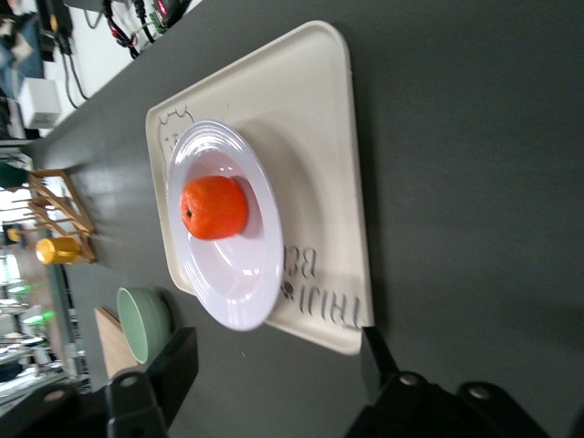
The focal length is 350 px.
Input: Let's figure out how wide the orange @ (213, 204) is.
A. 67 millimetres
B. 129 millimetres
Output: A
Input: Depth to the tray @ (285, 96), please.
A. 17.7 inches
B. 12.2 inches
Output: B
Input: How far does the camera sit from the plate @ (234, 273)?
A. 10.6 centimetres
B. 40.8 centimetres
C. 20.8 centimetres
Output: B
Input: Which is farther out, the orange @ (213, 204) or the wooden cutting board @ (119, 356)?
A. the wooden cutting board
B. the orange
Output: A
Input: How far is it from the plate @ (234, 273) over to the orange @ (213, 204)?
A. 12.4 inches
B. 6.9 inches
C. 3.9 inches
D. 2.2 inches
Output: C
